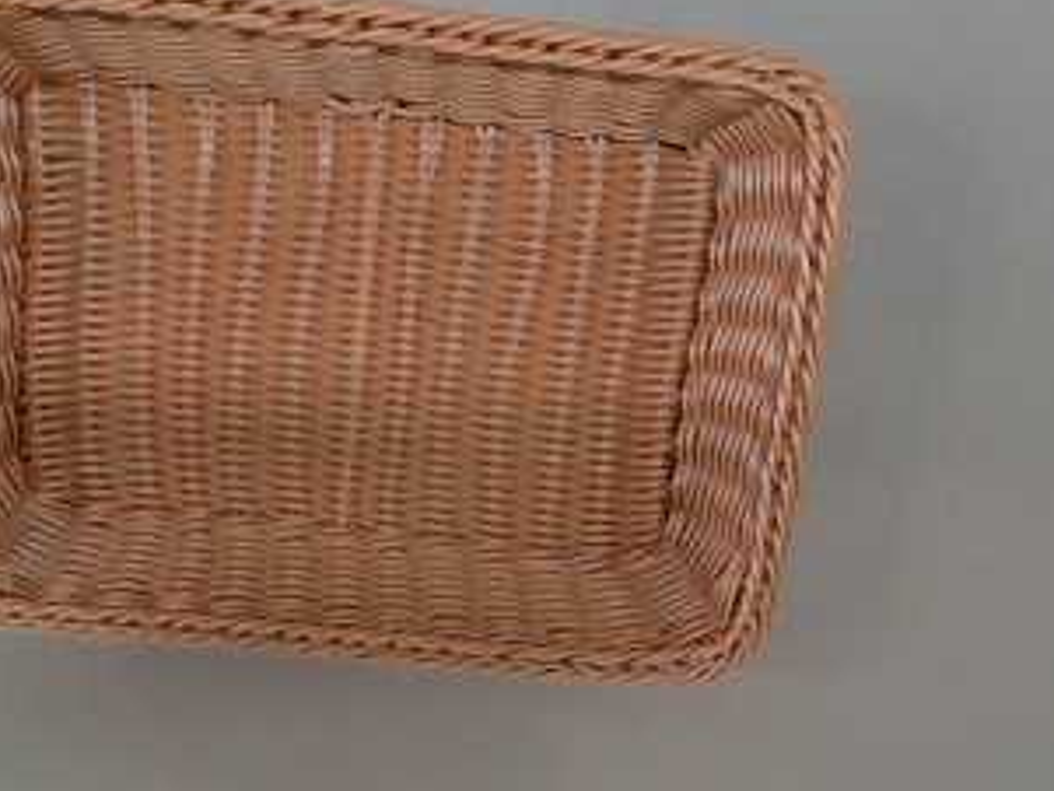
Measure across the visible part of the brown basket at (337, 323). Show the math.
True size ~ 24.1 cm
Edges: (310, 649), (375, 1)
Size in pixels = sqrt((375 - 310)**2 + (649 - 1)**2) = 651 px
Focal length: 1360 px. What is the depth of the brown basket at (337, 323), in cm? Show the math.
Distance = focal length * true size / size in pixels = 1360 * 24.1 / 651 = 50.3 cm
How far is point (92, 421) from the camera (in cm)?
56.0
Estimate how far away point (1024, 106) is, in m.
0.55
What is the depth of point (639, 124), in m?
0.53
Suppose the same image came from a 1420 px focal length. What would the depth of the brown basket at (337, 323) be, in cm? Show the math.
Distance = focal length * true size / size in pixels = 1420 * 24.1 / 651 = 52.6 cm
